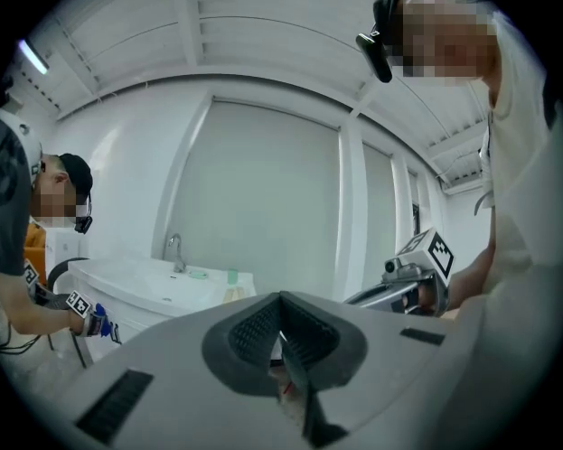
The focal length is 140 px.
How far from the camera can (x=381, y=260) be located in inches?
56.22

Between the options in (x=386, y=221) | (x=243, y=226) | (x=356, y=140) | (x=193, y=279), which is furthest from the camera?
(x=386, y=221)

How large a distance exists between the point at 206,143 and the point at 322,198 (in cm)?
128.3

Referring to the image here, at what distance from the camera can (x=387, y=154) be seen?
67.35 inches

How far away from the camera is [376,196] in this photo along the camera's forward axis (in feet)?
4.988

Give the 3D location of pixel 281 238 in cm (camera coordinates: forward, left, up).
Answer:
(118.3, 0.0, -11.5)

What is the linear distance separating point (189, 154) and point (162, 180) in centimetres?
41.0

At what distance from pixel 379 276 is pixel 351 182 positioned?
3.778ft

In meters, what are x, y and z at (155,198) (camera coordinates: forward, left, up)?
(0.809, 0.958, 0.204)

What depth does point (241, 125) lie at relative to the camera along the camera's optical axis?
1.228m

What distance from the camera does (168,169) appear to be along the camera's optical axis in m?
0.852

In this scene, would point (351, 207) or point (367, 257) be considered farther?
point (367, 257)

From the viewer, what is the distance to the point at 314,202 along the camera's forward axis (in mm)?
1303

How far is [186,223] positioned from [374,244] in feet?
6.387

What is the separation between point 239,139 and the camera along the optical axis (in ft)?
3.943

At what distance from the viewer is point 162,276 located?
64.0cm

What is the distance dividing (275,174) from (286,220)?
17.81 inches

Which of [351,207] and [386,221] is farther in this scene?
[386,221]

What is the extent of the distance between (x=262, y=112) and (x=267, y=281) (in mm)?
1799

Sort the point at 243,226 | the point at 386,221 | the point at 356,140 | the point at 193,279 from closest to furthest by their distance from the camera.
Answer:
the point at 193,279, the point at 243,226, the point at 356,140, the point at 386,221

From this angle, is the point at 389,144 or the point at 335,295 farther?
the point at 389,144

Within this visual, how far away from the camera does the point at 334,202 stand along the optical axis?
1.361 m

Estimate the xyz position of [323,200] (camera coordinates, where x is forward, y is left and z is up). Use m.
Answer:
(1.332, -0.428, 0.251)
